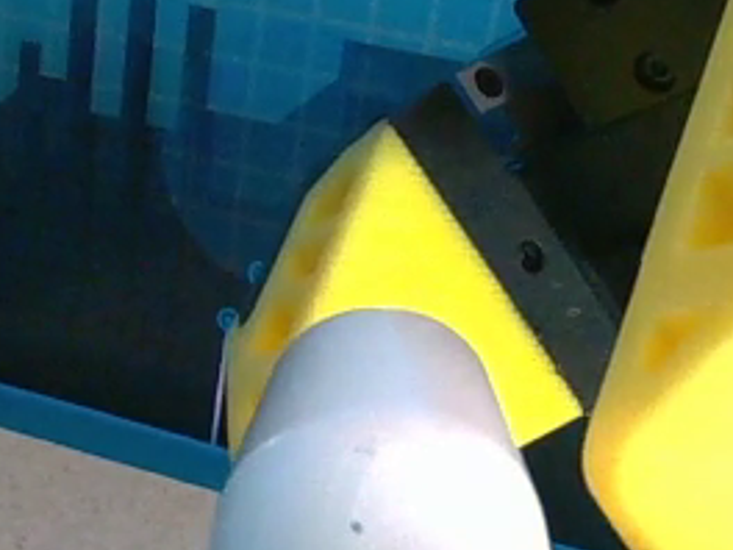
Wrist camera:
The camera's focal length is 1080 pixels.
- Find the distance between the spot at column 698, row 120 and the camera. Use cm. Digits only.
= 10.3
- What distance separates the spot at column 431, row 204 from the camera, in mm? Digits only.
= 164
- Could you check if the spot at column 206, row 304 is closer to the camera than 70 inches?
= yes
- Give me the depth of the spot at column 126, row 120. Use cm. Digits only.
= 73.6
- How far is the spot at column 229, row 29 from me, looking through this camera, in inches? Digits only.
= 27.4
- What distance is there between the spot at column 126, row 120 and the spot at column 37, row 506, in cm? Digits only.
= 26.0
